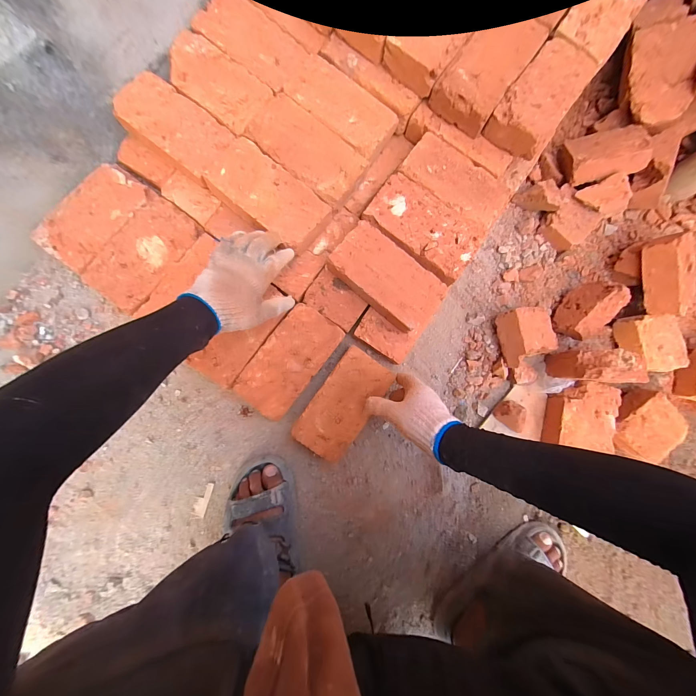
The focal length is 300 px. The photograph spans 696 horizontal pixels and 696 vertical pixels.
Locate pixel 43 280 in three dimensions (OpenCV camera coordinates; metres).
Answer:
(-0.558, -0.123, 0.547)

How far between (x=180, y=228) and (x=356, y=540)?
2.113 feet

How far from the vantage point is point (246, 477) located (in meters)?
0.518

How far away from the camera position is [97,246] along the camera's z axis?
1.680 feet

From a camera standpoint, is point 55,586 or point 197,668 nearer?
point 197,668

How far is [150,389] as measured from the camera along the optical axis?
294mm

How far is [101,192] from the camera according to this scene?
52.3 centimetres

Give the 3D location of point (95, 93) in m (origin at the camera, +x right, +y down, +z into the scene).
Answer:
(-0.397, -0.401, 0.471)

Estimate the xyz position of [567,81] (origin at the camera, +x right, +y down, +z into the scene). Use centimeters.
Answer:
(36.6, -44.3, 49.8)

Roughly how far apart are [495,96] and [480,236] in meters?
0.222

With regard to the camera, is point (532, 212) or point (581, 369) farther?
point (532, 212)

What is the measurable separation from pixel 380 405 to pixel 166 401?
0.391m

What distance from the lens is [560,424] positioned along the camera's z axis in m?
0.553

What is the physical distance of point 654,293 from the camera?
0.560m

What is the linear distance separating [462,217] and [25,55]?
650 mm

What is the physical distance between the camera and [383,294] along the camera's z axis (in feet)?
1.643

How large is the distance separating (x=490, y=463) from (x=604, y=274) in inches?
21.92

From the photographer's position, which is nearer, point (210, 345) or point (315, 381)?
point (210, 345)

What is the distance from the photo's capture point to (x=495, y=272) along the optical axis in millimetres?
617

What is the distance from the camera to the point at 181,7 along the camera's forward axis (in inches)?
19.70

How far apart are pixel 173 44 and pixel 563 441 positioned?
0.982m

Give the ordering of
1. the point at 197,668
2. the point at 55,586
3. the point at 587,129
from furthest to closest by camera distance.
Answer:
the point at 587,129, the point at 55,586, the point at 197,668

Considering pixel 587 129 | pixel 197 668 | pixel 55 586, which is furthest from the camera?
pixel 587 129
